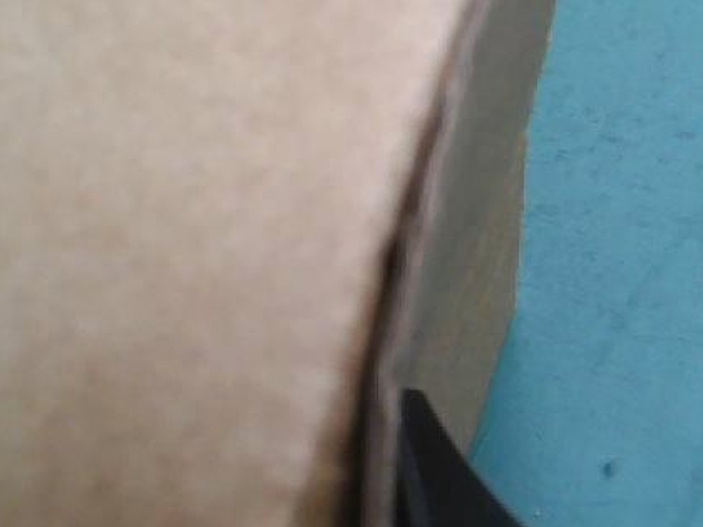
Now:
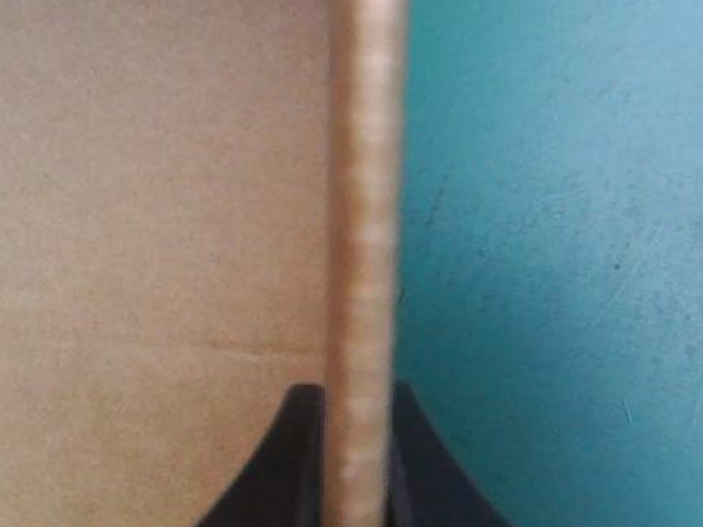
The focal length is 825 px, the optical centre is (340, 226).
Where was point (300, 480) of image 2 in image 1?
on the gripper
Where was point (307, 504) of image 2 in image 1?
on the gripper
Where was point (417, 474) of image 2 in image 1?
on the gripper
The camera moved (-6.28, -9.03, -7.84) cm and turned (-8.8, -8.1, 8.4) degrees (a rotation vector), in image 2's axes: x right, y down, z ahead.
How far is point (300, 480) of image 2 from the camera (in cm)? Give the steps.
In image 1: it moves with the camera, so can't triangulate
Depth by eye ≈ 9.0 cm
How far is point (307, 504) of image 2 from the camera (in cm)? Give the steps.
In image 1: it moves with the camera, so can't triangulate
Depth by eye ≈ 8.6 cm
